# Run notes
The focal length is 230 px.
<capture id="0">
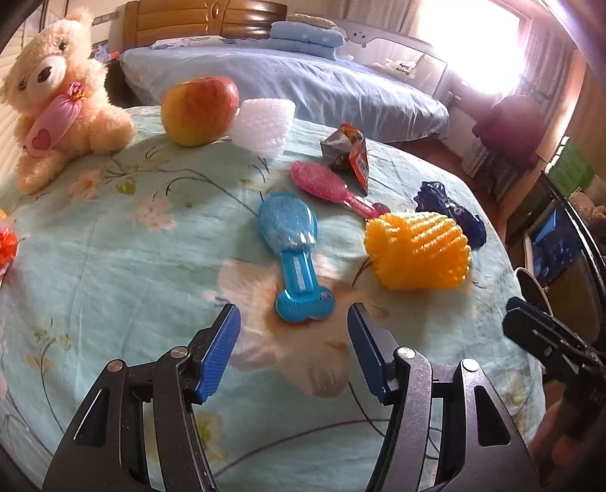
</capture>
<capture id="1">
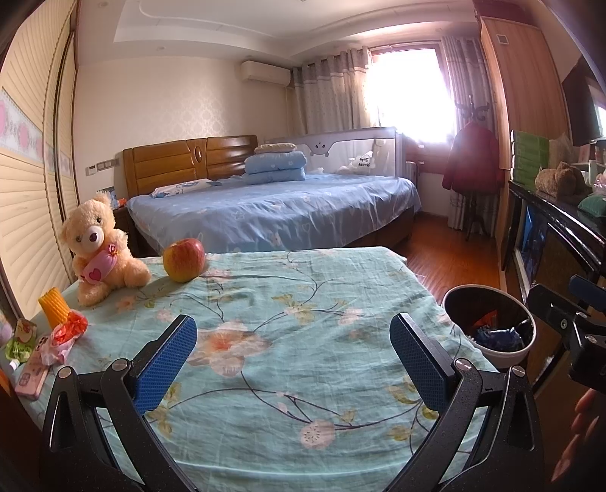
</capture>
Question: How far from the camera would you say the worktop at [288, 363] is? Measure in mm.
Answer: ~238 mm

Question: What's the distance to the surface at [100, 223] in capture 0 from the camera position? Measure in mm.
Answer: ~146 mm

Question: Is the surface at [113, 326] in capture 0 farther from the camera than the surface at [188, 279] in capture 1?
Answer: no

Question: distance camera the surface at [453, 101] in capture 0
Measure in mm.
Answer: ~1641 mm

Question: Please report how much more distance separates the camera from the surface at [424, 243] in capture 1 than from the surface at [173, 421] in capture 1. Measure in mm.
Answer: ~1617 mm

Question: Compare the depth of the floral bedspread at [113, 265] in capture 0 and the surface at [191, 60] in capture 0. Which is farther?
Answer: the surface at [191, 60] in capture 0

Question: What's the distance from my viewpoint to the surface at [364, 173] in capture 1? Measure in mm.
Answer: ~2052 mm

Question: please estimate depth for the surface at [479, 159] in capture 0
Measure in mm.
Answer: ~1642 mm

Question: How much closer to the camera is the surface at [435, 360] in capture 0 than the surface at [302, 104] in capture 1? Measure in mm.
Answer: 2946 mm

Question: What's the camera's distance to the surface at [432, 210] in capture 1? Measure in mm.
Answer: ~2381 mm

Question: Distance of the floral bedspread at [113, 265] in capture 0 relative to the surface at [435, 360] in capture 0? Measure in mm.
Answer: ~236 mm

